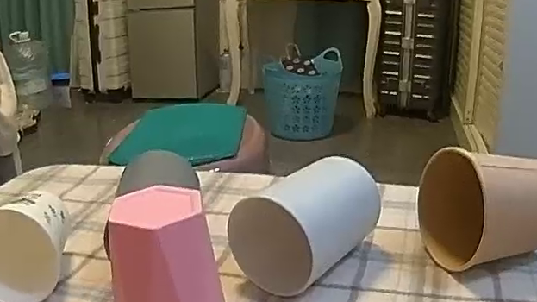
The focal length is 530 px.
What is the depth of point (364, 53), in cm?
266.3
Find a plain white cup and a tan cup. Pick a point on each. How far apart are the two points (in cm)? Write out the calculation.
Plain white cup: pixel (13, 246), depth ≈ 32.0 cm
Tan cup: pixel (496, 218), depth ≈ 34.3 cm
Difference across the image ≈ 32.8 cm
Depth difference = 34.3 − 32.0 = 2.3 cm
Straight-line distance = √(difference across the image² + depth difference²) = √(32.8² + 2.3²) = 32.9 cm
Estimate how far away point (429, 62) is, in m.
2.43
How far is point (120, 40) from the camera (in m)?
2.68
